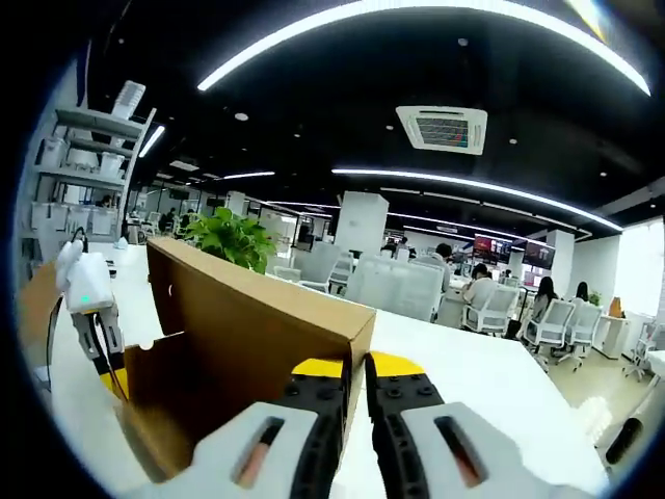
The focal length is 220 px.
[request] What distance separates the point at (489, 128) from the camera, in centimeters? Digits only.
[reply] 182.7
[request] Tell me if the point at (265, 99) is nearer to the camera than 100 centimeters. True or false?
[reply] False
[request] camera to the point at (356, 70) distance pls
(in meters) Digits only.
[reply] 1.557
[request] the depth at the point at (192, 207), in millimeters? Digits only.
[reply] 4481
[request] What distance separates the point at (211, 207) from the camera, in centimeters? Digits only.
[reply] 471.2
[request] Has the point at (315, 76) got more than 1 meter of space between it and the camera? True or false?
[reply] True
